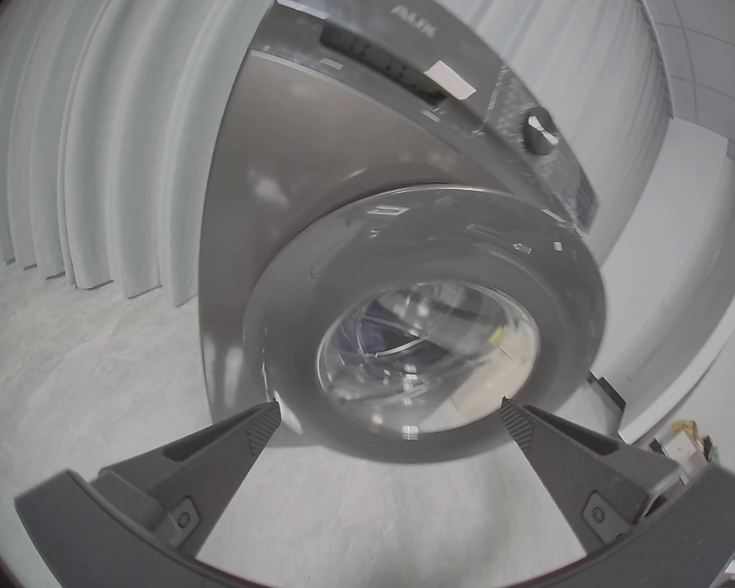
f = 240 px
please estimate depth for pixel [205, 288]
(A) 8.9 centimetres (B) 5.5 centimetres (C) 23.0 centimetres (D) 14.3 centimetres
C
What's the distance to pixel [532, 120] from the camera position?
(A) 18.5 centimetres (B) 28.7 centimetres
A
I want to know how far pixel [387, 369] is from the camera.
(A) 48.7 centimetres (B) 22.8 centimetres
A
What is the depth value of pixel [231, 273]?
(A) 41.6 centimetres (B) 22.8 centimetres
B
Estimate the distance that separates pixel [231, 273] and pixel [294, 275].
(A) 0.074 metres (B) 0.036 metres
A
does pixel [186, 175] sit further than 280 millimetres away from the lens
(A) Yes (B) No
A
